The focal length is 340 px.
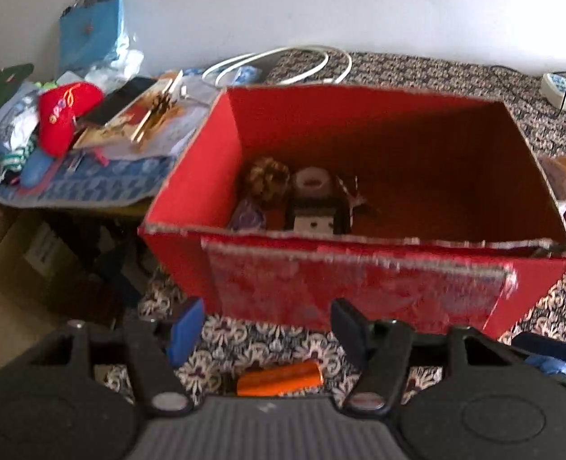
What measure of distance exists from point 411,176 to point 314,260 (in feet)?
0.742

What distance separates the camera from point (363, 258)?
7.11 inches

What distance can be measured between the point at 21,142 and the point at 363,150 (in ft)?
2.112

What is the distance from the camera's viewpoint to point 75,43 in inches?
25.34

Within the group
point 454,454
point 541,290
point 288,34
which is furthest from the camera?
point 288,34

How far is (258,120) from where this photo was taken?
345 mm

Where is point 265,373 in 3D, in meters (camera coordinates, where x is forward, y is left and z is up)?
(0.258, 0.014, -0.118)

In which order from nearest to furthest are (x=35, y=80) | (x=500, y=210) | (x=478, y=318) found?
(x=478, y=318) < (x=500, y=210) < (x=35, y=80)

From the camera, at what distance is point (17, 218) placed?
88.5 cm

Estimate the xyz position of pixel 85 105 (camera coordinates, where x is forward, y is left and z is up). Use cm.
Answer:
(57.4, 40.8, 25.8)

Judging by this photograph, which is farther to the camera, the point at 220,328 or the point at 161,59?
the point at 161,59

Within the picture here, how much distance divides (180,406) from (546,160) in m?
0.433

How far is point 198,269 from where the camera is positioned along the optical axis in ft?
0.771

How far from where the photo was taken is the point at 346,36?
609 millimetres

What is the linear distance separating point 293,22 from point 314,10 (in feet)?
0.178

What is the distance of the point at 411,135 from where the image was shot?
0.320m

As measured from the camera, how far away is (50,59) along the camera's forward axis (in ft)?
2.544

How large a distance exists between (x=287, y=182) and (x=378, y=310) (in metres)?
0.184

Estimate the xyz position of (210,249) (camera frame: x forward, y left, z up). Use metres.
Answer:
(0.199, 0.043, -0.012)

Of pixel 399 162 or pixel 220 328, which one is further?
pixel 399 162

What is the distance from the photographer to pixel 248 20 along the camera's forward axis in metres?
0.628

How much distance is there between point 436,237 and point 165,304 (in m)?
0.287

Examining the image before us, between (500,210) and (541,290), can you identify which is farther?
(500,210)
